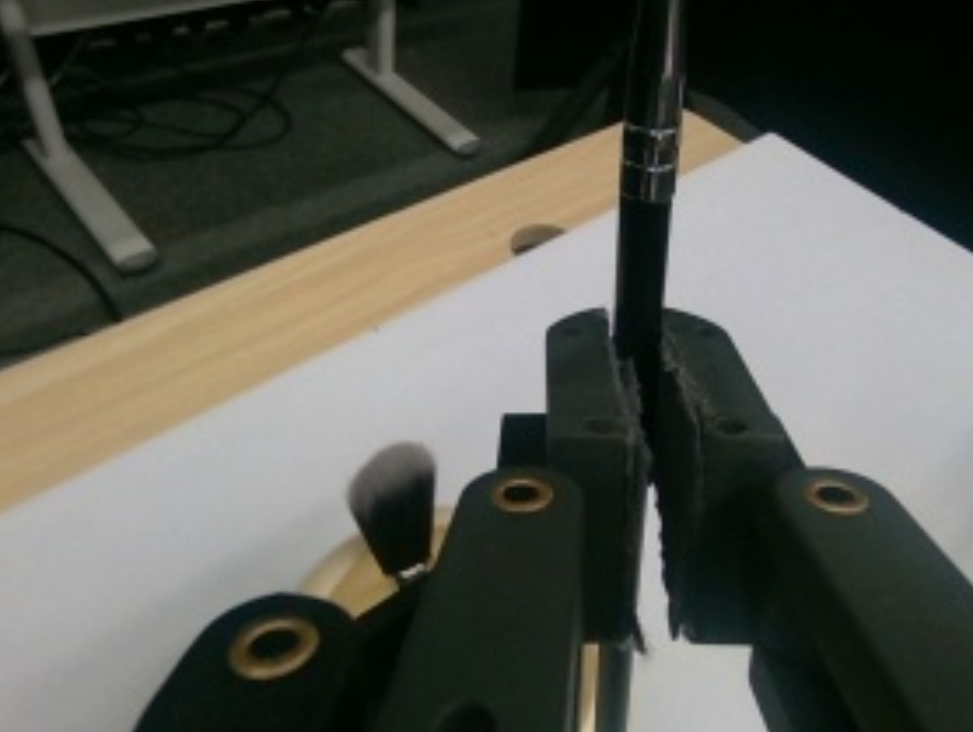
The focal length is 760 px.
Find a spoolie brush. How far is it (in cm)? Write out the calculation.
Location: (390, 492)
Edges: (387, 571), (393, 446)
Apparent span = sqrt((393 - 387)^2 + (571 - 446)^2) = 125 px
Physical span ≈ 3.6 cm
Depth = focal length * physical span / apparent span = 760 * 3.6 / 125 = 21.9 cm
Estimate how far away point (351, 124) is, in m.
1.78
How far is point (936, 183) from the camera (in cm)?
74.7
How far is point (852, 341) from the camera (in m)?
0.48
